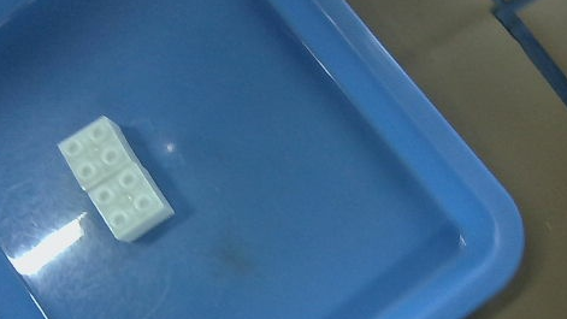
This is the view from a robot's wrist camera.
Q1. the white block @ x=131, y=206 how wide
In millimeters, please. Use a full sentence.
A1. The white block @ x=131, y=206 is roughly 33 millimeters across.

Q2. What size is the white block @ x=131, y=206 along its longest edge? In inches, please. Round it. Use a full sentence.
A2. The true length of the white block @ x=131, y=206, not its pixel size, is 3 inches.

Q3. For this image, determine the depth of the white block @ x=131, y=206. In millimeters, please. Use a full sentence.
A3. The white block @ x=131, y=206 appears at a camera distance of 310 millimeters.

